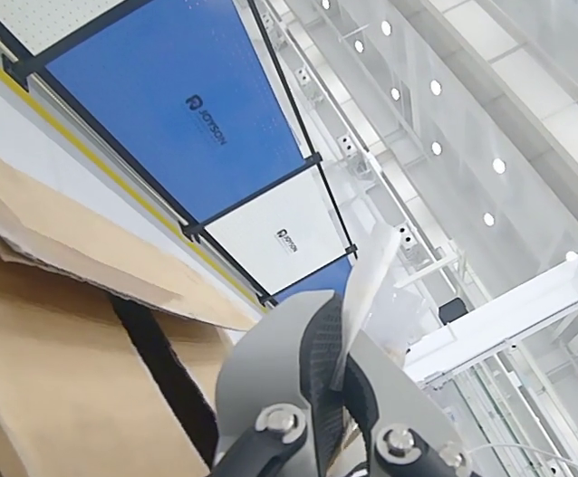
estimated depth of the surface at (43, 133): 7.0 ft
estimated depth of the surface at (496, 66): 28.5 ft
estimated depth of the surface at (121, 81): 8.0 ft
